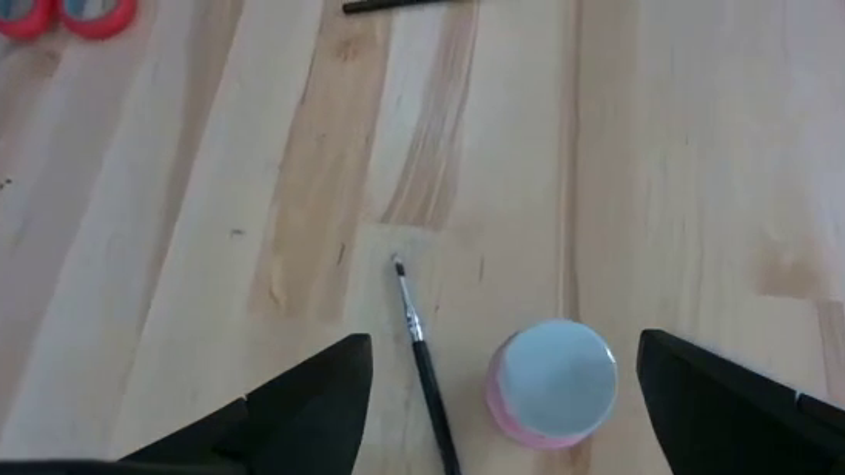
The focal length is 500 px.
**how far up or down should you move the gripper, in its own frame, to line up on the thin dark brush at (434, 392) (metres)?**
0.064 metres down.

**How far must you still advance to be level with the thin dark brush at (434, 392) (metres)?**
0.083 metres.

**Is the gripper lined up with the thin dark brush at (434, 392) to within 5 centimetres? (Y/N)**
N.

